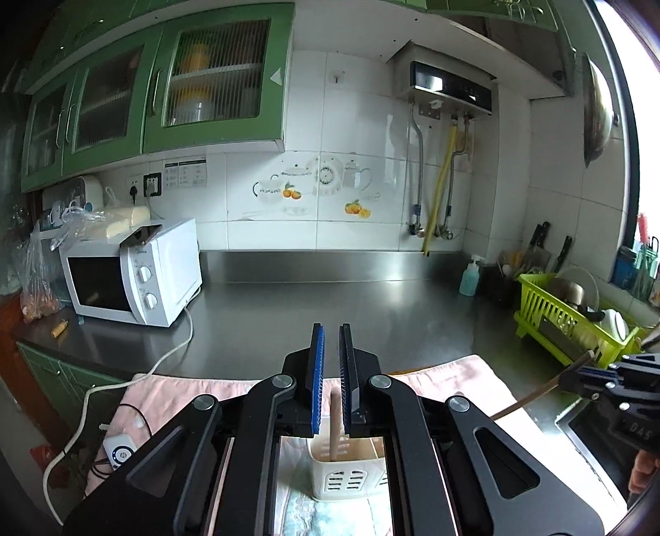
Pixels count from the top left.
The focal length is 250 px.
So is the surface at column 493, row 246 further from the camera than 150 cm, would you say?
Nope
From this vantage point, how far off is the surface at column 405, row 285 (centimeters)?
98.8 cm
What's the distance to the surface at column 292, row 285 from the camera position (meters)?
0.929 m
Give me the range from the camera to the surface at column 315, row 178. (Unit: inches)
34.1 in
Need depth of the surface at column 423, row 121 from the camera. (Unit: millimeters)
833 mm
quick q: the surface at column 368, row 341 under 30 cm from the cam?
Nope
